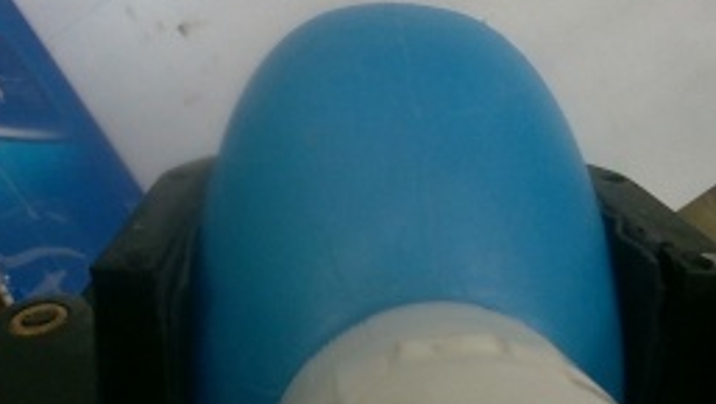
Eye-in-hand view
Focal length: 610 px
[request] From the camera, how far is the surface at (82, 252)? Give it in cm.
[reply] About 24.9 cm
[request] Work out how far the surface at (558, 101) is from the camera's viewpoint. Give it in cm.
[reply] About 36.4 cm
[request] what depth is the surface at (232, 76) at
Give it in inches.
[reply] About 13.8 in
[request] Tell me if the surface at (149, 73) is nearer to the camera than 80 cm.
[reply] Yes
